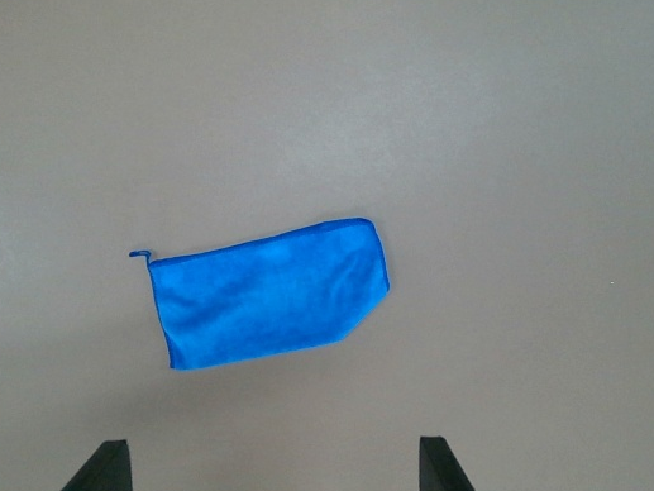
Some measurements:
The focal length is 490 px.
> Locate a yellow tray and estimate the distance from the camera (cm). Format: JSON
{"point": null, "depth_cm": null}
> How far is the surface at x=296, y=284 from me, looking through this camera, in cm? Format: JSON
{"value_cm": 62.1}
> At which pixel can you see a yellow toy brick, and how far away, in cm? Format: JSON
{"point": null, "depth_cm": null}
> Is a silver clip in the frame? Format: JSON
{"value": false}
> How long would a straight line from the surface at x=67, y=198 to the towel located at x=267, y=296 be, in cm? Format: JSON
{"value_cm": 27.9}
